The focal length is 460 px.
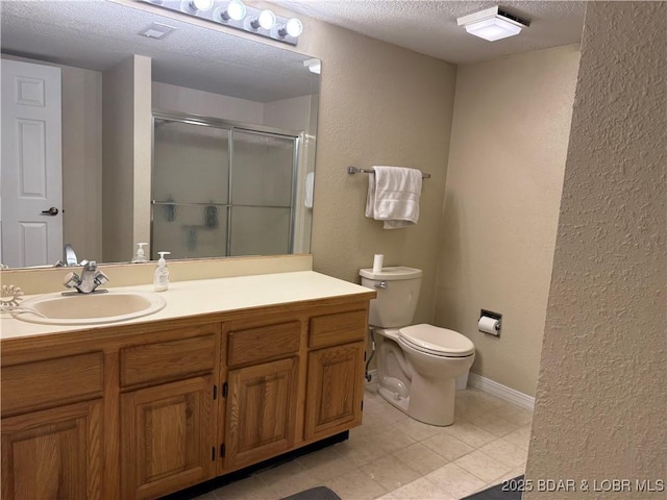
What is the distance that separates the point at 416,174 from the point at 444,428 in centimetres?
152

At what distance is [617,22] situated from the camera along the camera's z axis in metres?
0.56

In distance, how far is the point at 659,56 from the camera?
0.53 metres

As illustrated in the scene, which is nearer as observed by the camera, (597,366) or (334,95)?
(597,366)

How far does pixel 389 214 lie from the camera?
281 cm

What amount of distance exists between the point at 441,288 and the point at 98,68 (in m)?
2.50

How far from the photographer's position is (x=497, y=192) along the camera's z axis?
298 cm

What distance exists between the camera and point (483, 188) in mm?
3059

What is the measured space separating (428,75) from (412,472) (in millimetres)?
2367

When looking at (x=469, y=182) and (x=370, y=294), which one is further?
(x=469, y=182)

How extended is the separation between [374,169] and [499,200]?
2.83 ft

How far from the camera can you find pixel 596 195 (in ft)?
1.91

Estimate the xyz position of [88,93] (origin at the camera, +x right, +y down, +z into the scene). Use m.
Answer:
(-1.01, -0.64, 1.89)

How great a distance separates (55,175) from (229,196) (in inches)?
29.8

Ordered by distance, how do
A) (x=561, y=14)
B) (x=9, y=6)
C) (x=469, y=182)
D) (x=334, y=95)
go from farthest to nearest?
(x=469, y=182) → (x=334, y=95) → (x=561, y=14) → (x=9, y=6)

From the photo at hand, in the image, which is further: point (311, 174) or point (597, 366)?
point (311, 174)

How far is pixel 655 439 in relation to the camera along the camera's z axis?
0.54 metres

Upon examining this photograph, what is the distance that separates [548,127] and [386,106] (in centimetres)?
96

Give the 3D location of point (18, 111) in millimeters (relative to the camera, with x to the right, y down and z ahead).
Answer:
(-1202, -527, 1754)

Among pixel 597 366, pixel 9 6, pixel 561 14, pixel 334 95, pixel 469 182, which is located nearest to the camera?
pixel 597 366

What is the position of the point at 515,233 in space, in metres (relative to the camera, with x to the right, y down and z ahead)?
(1.15, -0.10, 2.90)

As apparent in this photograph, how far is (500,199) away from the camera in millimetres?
2965

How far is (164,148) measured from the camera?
2.10m
